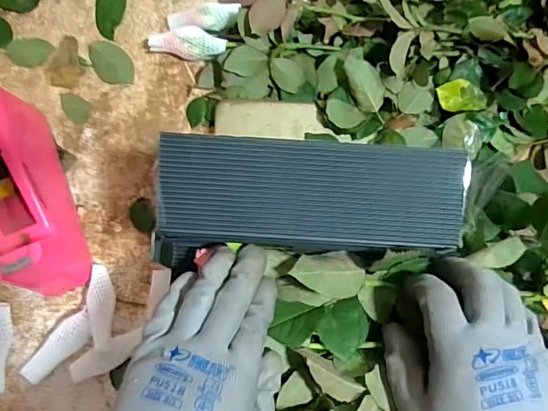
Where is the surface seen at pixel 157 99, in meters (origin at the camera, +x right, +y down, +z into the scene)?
(-0.129, -0.117, 0.519)

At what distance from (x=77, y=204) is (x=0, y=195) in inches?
3.40

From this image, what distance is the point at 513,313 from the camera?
31.0cm

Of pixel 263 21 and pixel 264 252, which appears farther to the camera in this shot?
pixel 263 21

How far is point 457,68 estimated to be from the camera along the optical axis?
1.656 feet

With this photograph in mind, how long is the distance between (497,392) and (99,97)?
46.2 centimetres

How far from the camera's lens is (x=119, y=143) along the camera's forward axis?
0.509 m

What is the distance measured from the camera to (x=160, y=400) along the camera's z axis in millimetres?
265

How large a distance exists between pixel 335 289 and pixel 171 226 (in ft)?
0.407

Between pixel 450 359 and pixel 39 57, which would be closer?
pixel 450 359

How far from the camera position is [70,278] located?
18.04 inches

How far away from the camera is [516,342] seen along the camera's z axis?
0.977 feet

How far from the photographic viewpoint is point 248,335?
0.980 ft

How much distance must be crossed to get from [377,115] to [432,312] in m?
0.235

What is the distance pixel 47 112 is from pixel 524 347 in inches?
19.44

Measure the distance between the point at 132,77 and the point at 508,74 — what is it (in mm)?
397

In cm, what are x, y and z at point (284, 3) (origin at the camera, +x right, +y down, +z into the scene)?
(1.1, -20.8, 48.8)

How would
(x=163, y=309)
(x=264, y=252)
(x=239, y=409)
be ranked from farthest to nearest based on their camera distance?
1. (x=264, y=252)
2. (x=163, y=309)
3. (x=239, y=409)

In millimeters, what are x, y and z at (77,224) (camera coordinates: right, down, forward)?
(-201, 19, 471)

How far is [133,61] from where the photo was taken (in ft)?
1.713

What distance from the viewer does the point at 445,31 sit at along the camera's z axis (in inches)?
20.08

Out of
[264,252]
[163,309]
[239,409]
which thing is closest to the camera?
[239,409]
